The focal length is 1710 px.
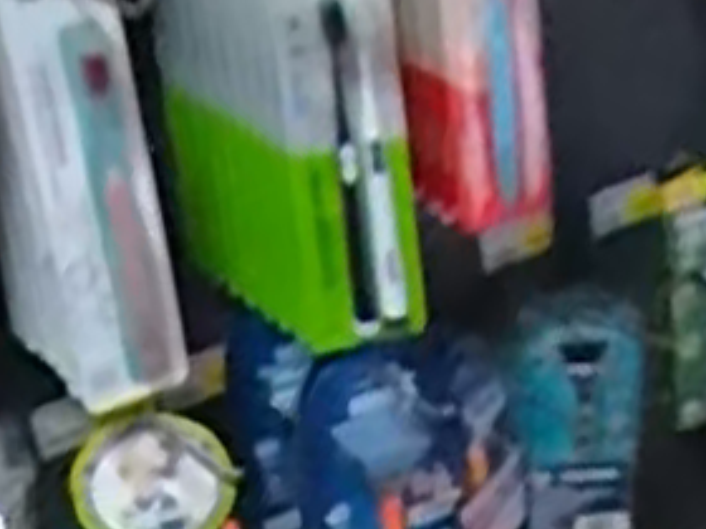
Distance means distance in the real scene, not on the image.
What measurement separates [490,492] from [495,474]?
6.6 cm

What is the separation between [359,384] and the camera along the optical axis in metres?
1.008

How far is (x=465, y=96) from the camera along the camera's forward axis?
3.512 ft

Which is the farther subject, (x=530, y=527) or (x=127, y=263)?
(x=530, y=527)

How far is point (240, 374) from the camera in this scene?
3.662 ft

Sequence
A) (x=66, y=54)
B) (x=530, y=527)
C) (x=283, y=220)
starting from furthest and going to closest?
1. (x=530, y=527)
2. (x=283, y=220)
3. (x=66, y=54)

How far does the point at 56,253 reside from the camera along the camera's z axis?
3.001 ft

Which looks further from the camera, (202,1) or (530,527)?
(530,527)

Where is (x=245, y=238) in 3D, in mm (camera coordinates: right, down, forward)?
(-63, -16, 1021)

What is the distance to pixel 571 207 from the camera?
139.4 centimetres

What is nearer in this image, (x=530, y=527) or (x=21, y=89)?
(x=21, y=89)

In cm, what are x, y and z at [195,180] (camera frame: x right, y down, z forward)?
(-9.6, -5.2, 106.7)

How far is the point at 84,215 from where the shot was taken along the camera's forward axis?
0.916 meters

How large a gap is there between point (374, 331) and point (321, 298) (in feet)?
0.118

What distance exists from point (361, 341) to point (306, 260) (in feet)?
0.183

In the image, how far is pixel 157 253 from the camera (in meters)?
0.941

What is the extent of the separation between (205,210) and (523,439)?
30.7 centimetres

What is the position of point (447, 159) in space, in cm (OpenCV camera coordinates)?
(6.0, -6.7, 109.3)

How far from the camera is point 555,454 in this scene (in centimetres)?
121.3

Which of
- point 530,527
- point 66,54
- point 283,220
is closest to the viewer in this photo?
point 66,54

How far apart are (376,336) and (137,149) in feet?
0.567

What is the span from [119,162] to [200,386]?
269 mm

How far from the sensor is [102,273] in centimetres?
92.2
